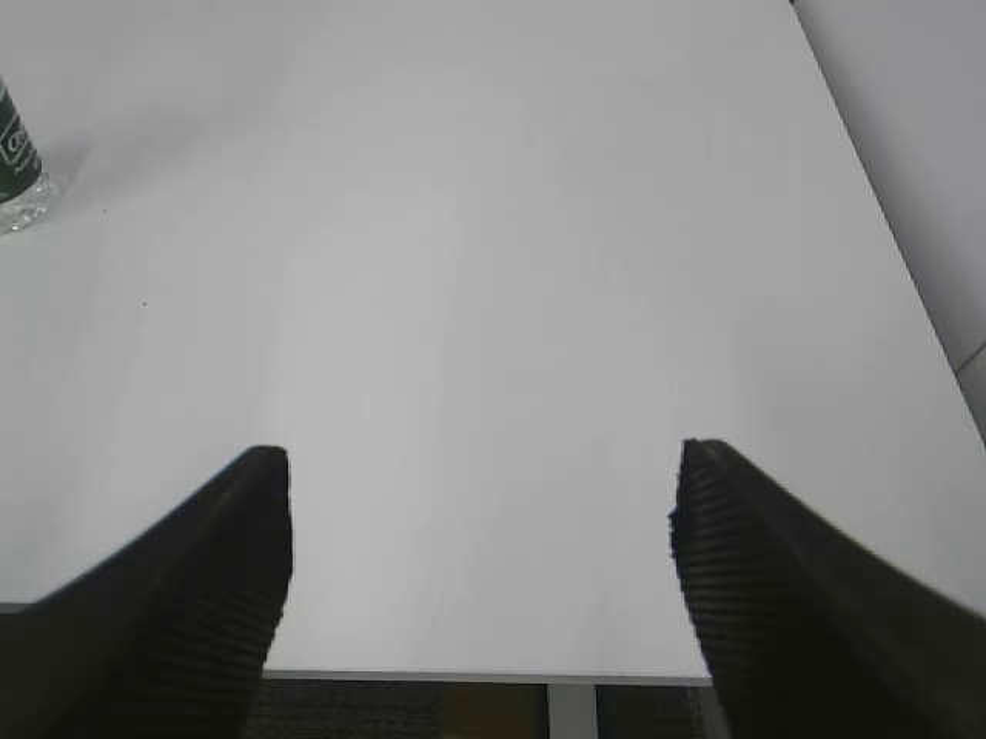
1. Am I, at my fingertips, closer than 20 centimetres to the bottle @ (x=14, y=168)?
no
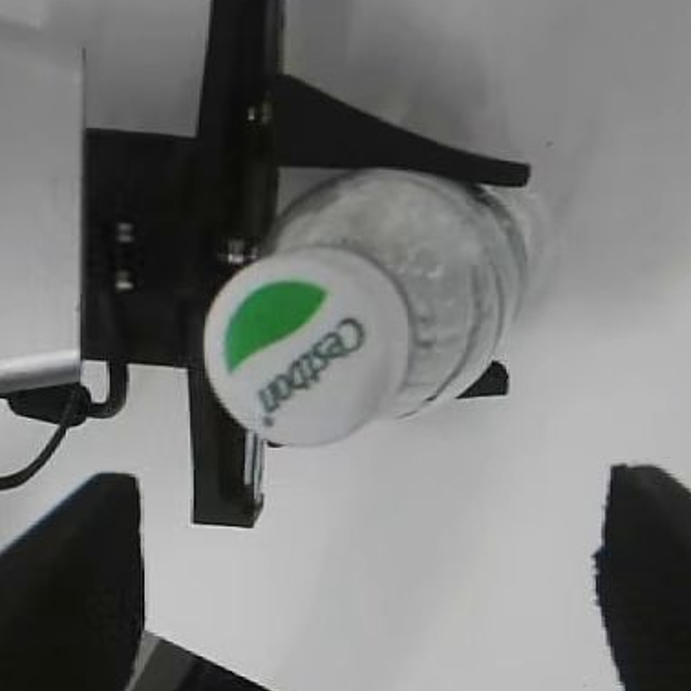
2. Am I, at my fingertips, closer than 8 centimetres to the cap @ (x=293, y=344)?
yes
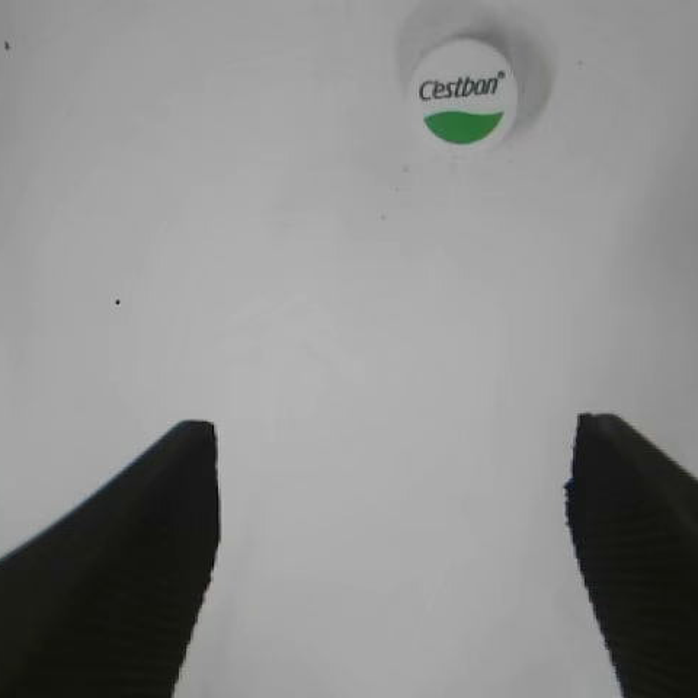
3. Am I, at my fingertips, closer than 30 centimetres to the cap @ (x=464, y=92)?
yes
